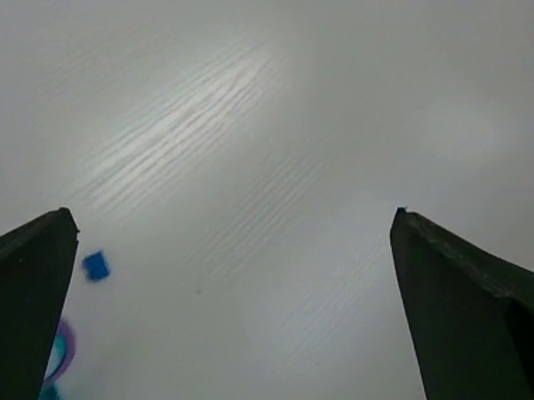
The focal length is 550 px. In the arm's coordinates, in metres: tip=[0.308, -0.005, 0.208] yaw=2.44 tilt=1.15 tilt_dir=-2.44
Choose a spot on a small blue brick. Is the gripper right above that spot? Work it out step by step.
Small blue brick: pixel (96, 262)
Spot straight below the gripper: (128, 268)
Error right in the image ≈ -0.019 m
Error up in the image ≈ 0.002 m
Image right, in the arm's axes = (cos(yaw), sin(yaw)) = (cos(2.44), sin(2.44)) = (-0.764, 0.645)
Image up, in the arm's axes = (-sin(yaw), cos(yaw)) = (-0.645, -0.764)
Move = error right × image right + error up × image up = -0.019 × (-0.764, 0.645) + 0.002 × (-0.645, -0.764) = (0.013, -0.014) m
Goal = tip + move = (0.308, -0.005) + (0.013, -0.014) = (0.321, -0.019) m
Length of the move = √(0.013² + (-0.014)²) = 0.019 m
Lined up (within 0.02 m)? 0.019 < 0.02, so yes
